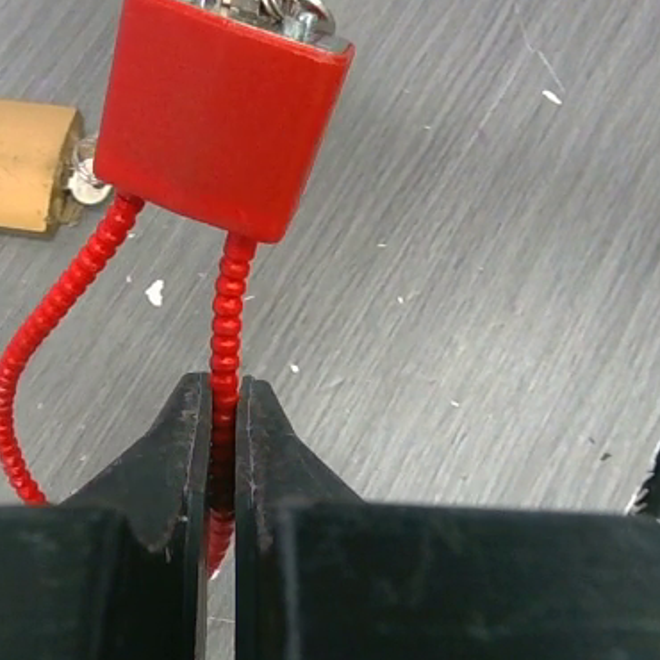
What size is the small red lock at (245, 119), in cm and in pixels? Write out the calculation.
True size ≈ 3.5 cm
Edges: (113, 69), (318, 147)
Apparent size = sqrt((318 - 113)^2 + (147 - 69)^2) = 219 px
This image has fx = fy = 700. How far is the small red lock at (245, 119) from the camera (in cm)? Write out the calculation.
Depth = focal length * true size / apparent size = 700 * 3.5 / 219 = 11.2 cm
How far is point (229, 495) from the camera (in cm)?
13.2
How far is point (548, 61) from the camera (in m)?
0.296
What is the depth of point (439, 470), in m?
0.255
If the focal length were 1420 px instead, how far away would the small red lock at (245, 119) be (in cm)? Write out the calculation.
Depth = focal length * true size / apparent size = 1420 * 3.5 / 219 = 22.7 cm
